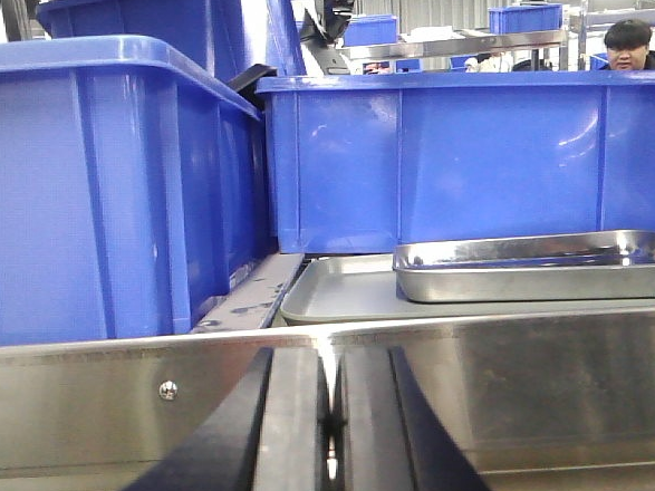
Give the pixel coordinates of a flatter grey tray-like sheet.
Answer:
(342,292)

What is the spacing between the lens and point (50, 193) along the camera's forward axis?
284 millimetres

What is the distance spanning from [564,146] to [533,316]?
0.331m

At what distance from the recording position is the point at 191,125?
33.6cm

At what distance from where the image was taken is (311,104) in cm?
53.7

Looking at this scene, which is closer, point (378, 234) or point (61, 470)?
point (61, 470)

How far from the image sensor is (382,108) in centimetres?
53.2

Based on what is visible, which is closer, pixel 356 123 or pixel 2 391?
pixel 2 391

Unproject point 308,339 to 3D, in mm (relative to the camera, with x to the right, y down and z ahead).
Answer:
(-10, 47, 279)

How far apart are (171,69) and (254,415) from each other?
9.75 inches

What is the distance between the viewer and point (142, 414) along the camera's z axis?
0.885ft

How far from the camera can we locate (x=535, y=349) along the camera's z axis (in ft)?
0.856

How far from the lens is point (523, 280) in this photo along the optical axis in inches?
15.43

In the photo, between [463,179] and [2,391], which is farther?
[463,179]

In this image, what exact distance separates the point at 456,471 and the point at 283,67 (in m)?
0.700

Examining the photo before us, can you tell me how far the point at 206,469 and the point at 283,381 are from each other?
2.5cm

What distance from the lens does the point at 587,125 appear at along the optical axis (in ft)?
1.733

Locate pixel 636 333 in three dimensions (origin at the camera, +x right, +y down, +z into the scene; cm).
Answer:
(14.3, 4.1, 26.0)
